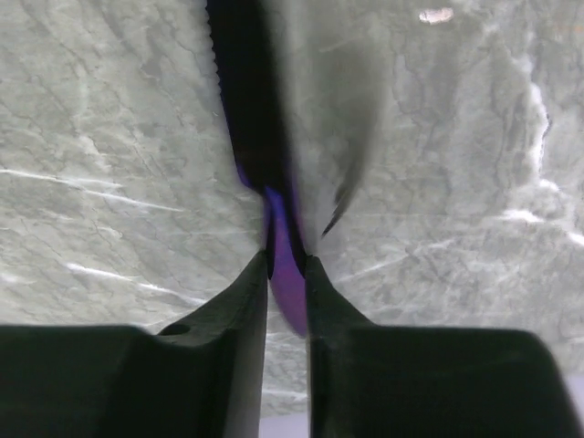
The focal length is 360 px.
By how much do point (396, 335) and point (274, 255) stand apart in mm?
116

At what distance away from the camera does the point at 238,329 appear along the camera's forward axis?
3.38 inches

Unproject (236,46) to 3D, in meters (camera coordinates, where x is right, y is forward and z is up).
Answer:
(-0.016, 0.094, 0.045)

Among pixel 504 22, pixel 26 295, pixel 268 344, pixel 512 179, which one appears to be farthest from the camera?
pixel 268 344

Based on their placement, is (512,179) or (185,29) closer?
(185,29)

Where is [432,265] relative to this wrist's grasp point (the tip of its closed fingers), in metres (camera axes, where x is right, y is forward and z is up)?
(0.066, 0.012, -0.003)

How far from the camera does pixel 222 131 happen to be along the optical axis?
4.33 inches

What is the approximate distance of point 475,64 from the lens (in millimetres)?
102

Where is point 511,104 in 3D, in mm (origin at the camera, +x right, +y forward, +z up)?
(66, 111, 35)

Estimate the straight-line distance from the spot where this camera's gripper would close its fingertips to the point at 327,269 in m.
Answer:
0.020

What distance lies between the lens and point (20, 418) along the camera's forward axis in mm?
29

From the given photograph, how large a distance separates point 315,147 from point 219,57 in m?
0.039

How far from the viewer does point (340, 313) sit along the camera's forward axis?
8.5 cm

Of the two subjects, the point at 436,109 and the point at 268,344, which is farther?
the point at 268,344

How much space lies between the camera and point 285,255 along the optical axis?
147mm

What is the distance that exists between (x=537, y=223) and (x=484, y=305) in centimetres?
5.9

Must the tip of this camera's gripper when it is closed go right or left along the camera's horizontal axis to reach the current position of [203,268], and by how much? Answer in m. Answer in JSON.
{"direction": "left", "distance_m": 0.035}

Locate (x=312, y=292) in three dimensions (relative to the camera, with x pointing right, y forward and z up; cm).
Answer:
(0.4, 10.0, -2.1)

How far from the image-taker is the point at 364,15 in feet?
0.299

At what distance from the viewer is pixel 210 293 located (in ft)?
0.533

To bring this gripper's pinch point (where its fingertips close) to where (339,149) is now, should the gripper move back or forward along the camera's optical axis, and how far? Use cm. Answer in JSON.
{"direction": "back", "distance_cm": 3.2}

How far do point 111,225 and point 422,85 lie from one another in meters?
0.116

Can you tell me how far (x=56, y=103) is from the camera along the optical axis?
100 mm

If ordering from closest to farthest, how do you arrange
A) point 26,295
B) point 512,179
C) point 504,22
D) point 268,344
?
point 504,22
point 512,179
point 26,295
point 268,344

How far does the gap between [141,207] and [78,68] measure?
0.049 meters

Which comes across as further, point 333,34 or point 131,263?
point 131,263

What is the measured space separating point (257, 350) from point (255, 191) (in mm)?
54
